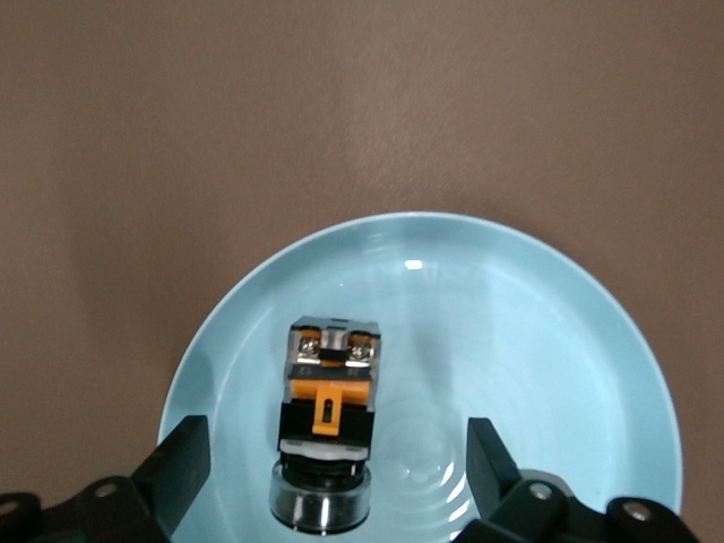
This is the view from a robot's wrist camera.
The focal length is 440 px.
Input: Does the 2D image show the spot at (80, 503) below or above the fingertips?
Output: below
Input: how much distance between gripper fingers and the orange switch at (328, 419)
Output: 31 mm
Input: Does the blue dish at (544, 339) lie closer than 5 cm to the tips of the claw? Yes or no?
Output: no
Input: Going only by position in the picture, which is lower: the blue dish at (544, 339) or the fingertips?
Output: the fingertips
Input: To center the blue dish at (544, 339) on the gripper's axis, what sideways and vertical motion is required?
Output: 79 mm to the right; 37 mm up
